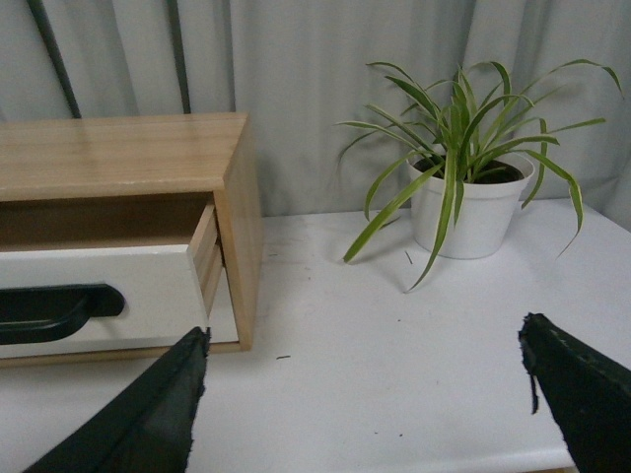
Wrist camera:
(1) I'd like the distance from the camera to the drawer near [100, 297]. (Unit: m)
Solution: 0.284 metres
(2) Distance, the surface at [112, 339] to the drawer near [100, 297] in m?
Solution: 0.045 metres
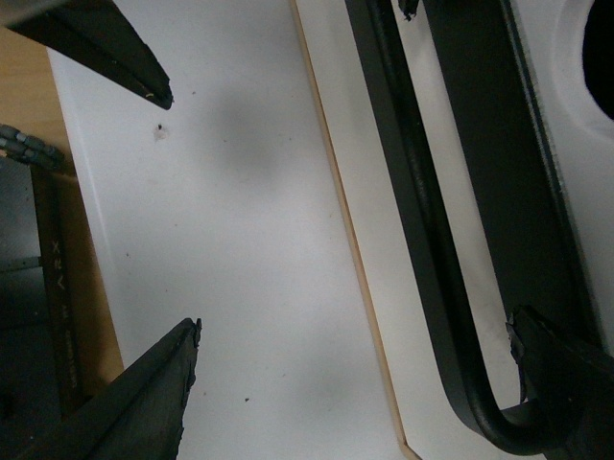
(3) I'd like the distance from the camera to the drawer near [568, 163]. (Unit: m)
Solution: 0.090 metres
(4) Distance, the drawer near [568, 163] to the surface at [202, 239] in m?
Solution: 0.215 metres
